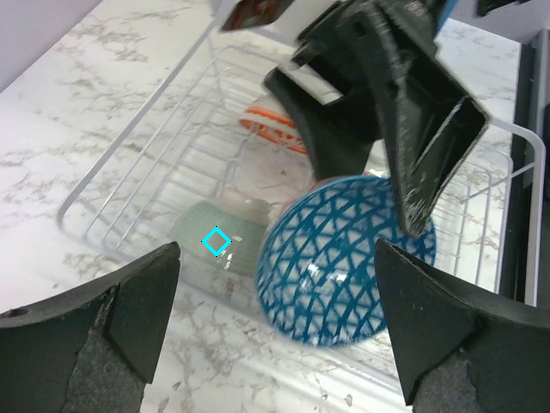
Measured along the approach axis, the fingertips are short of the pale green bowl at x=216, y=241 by 7.1 centimetres.
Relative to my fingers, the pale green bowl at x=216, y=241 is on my left.
